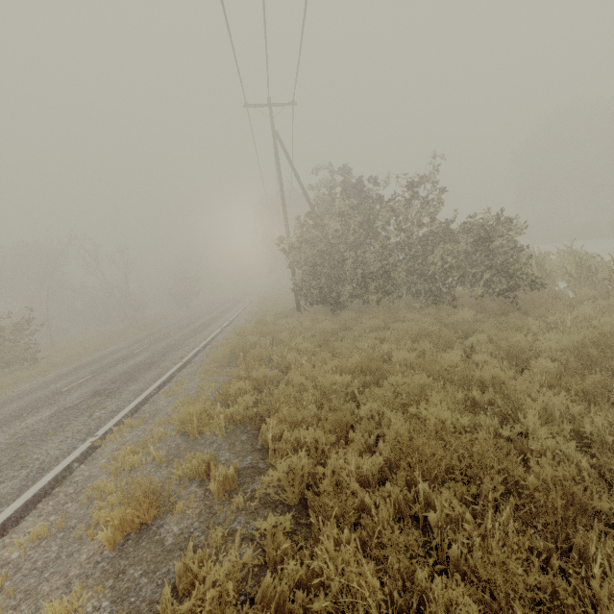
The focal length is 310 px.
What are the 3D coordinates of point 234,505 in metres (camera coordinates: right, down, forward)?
(-0.89, 2.45, 3.78)

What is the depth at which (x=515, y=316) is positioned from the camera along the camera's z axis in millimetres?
8242

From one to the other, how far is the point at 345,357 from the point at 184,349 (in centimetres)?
879

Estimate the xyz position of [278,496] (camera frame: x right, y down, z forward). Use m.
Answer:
(-0.34, 2.23, 3.61)

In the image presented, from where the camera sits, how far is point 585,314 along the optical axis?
7310mm

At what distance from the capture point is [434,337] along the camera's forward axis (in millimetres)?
7998

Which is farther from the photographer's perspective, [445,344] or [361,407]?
[445,344]

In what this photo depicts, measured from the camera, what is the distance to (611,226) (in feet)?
92.8

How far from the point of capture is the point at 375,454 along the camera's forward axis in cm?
429

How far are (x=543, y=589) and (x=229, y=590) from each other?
2349 millimetres

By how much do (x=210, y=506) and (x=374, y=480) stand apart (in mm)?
2079

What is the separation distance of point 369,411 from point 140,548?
3.49 metres

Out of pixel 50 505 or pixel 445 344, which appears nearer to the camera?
pixel 50 505

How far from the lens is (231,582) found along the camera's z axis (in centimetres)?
228

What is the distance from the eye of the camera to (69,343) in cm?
2779

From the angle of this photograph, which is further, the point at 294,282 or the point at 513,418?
the point at 294,282

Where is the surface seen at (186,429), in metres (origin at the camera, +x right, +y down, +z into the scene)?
(-2.27, 2.33, 5.82)

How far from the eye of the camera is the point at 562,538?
2.57 metres

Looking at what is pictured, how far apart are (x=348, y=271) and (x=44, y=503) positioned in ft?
36.5

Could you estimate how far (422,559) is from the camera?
255cm

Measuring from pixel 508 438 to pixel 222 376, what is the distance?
285 inches

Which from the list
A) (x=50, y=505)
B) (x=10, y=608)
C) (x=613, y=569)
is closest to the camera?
(x=613, y=569)

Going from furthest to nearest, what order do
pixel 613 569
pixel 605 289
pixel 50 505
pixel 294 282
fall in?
pixel 294 282 > pixel 605 289 > pixel 50 505 > pixel 613 569
